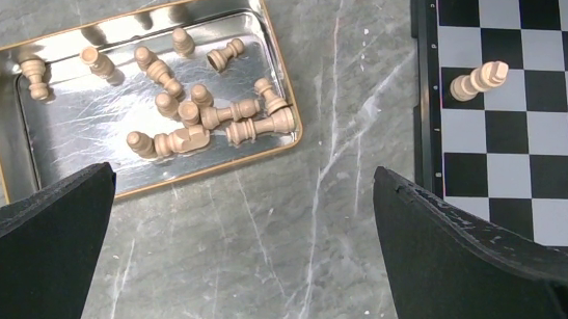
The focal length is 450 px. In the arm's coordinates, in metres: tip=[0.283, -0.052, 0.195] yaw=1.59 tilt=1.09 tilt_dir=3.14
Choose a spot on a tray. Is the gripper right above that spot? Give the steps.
Tray: at (61, 134)
Spot straight below the gripper: (243, 199)
Error right in the picture ≈ -0.134 m
Error up in the picture ≈ 0.045 m
Picture right, in the arm's axes = (cos(yaw), sin(yaw)) = (cos(1.59), sin(1.59)) = (-0.019, 1.000)
Picture up, in the arm's axes = (-sin(yaw), cos(yaw)) = (-1.000, -0.019)
Move = error right × picture right + error up × picture up = -0.134 × (-0.019, 1.000) + 0.045 × (-1.000, -0.019) = (-0.042, -0.135) m
New position = tip + move = (0.283, -0.052) + (-0.042, -0.135) = (0.241, -0.187) m
Distance to move = √((-0.042)² + (-0.135)²) = 0.141 m
Lined up (within 0.02 m)? 0.141 ≥ 0.02, so no
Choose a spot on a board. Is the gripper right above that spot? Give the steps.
Board: at (563, 155)
Spot straight below the gripper: (243, 199)
Error right in the picture ≈ 0.232 m
Error up in the picture ≈ 0.032 m
Picture right, in the arm's axes = (cos(yaw), sin(yaw)) = (cos(1.59), sin(1.59)) = (-0.019, 1.000)
Picture up, in the arm's axes = (-sin(yaw), cos(yaw)) = (-1.000, -0.019)
Move = error right × picture right + error up × picture up = 0.232 × (-0.019, 1.000) + 0.032 × (-1.000, -0.019) = (-0.036, 0.231) m
New position = tip + move = (0.283, -0.052) + (-0.036, 0.231) = (0.247, 0.179) m
Distance to move = √((-0.036)² + 0.231²) = 0.234 m
Lined up (within 0.02 m)? 0.234 ≥ 0.02, so no
